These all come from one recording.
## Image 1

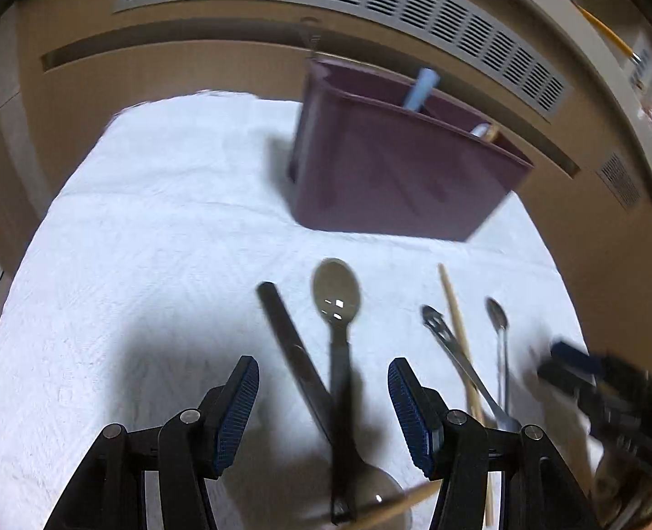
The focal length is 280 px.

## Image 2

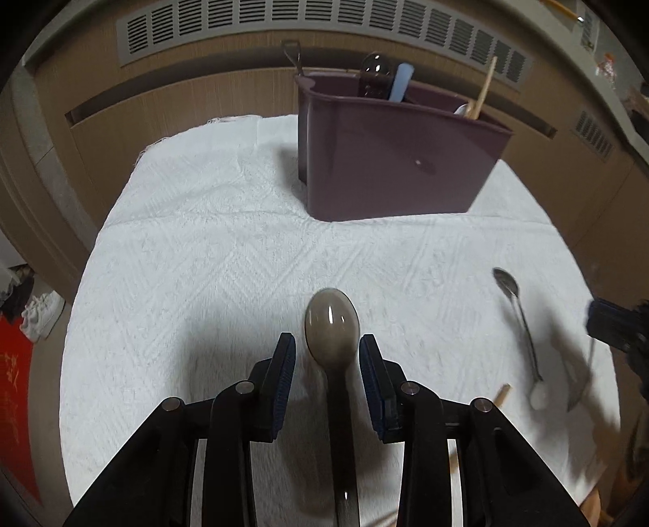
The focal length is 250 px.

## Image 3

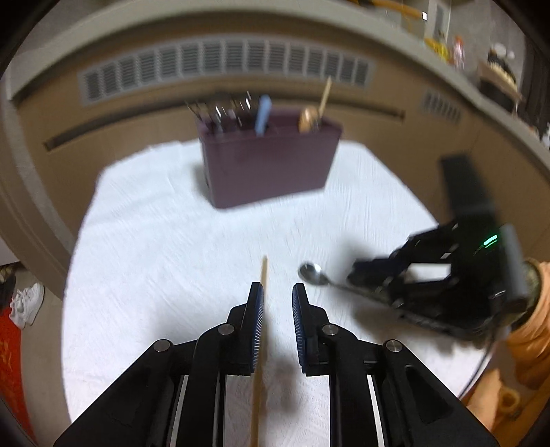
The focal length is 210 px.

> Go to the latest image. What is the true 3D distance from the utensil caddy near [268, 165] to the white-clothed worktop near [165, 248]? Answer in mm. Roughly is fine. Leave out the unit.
159
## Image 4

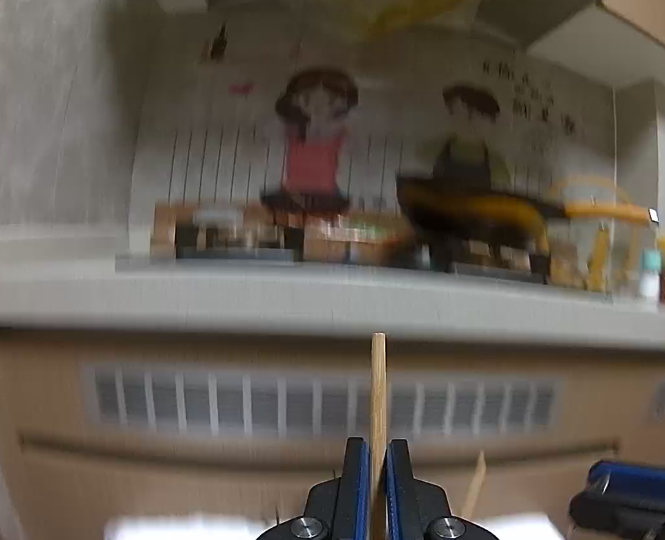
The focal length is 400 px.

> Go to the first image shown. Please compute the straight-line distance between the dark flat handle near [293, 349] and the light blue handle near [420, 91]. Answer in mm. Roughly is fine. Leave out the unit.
211
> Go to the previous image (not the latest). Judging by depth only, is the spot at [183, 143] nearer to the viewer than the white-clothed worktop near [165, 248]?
no
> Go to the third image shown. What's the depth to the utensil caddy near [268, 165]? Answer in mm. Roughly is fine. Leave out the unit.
249
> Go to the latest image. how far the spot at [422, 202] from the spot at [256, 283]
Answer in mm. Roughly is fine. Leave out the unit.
391
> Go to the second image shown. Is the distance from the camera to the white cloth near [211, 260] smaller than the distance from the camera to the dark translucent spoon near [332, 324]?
no
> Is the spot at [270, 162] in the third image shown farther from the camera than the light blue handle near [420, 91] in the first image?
yes
